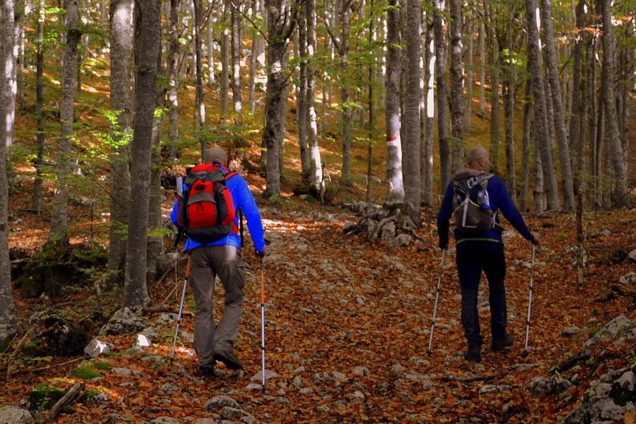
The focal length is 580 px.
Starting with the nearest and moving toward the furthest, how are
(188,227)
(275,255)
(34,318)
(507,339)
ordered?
(188,227) → (507,339) → (34,318) → (275,255)

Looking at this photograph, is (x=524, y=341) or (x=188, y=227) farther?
(x=524, y=341)

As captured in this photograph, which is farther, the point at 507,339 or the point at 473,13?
the point at 473,13

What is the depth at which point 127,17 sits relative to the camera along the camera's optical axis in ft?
30.1

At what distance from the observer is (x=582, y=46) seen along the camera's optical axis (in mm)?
23906

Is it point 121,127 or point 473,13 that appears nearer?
point 121,127

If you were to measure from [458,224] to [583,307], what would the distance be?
361cm

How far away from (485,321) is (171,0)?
889 cm

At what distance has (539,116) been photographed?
17.2 m

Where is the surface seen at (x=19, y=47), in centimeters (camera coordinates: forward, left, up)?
(2722, 1391, 764)

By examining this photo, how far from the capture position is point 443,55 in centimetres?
1933

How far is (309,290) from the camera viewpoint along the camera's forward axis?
9969 millimetres

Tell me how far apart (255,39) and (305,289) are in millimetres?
24435

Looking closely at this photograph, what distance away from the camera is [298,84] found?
20.5 meters

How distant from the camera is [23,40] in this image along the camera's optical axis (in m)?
28.2

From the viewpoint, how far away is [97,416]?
4.40 meters

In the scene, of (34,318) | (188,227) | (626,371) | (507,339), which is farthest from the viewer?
(34,318)

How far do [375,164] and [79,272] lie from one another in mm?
26236

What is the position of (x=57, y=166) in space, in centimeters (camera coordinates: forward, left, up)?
(1171, 521, 90)

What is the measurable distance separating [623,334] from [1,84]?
27.8ft

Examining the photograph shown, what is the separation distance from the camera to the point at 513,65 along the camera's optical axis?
23188 millimetres

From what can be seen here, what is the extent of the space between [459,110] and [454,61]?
172 cm

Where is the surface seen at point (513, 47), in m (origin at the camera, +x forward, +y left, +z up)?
(27.84, -9.30, 7.82)
